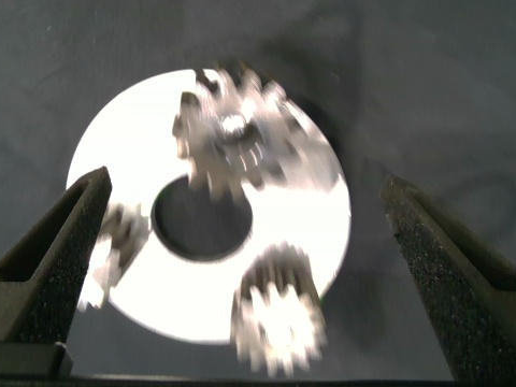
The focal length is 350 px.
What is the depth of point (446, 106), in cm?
14.8
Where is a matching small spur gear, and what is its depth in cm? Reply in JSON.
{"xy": [125, 229], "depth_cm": 16.5}
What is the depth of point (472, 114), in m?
0.15
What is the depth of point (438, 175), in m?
0.16
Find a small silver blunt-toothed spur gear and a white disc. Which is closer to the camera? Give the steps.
Small silver blunt-toothed spur gear: at (277, 320), depth: about 15.3 cm
White disc: at (172, 294), depth: about 18.5 cm
Depths: 15.3 < 18.5
Answer: small silver blunt-toothed spur gear
